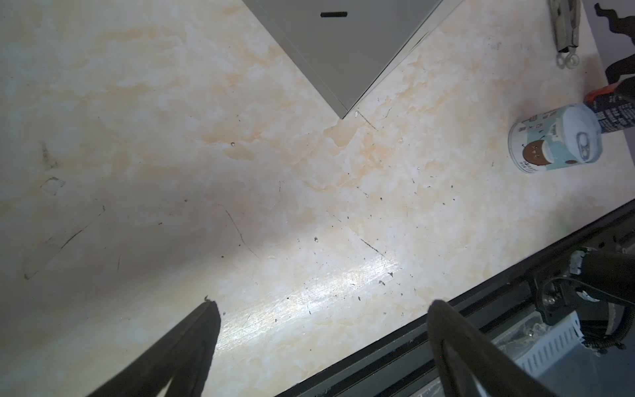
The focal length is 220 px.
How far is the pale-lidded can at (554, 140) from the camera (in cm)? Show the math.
Physical span ≈ 7.1 cm
Edges: (549, 110), (559, 167)
Span in the image = √((559 − 549)² + (167 − 110)²) = 58 px
Distance from the camera = focal length × physical span ÷ span in the image = 220 × 7.1 ÷ 58 = 26.9 cm
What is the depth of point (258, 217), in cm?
22.2
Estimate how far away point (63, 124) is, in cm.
18.8
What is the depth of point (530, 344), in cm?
28.9
